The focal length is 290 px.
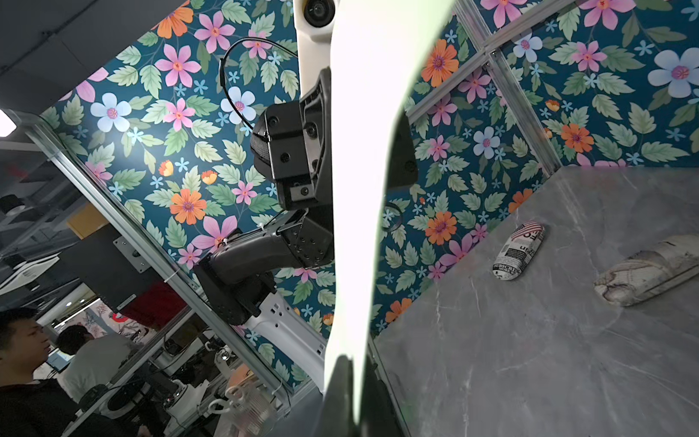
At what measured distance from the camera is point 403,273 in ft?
2.937

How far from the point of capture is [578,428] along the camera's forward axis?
0.391 metres

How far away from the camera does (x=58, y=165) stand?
2.123 feet

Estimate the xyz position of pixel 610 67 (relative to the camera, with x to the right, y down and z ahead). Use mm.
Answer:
(535, -289, 585)

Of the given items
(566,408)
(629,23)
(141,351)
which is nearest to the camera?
(566,408)

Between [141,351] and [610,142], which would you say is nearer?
[610,142]

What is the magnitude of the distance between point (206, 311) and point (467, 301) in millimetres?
665

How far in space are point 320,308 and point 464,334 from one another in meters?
0.408

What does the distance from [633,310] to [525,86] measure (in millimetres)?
578

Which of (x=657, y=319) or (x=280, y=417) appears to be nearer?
(x=657, y=319)

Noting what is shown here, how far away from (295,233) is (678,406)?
481 millimetres

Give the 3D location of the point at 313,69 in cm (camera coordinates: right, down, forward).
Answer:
(-2.5, -10.0, 20.3)

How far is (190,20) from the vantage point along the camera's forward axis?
68.5cm

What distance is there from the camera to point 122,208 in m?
0.723

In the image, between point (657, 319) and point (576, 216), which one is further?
point (576, 216)

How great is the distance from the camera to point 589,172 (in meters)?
0.743

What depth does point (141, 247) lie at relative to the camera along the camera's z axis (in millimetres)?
725

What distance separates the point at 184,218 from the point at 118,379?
42.9cm

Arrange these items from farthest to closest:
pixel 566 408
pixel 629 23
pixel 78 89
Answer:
pixel 78 89 → pixel 629 23 → pixel 566 408

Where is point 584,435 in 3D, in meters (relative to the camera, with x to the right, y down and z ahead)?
(0.299, 0.259, 0.382)

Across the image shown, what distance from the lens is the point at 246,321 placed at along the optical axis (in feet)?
1.599

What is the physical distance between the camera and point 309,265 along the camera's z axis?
0.330m

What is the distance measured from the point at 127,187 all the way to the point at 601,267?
1.054 meters
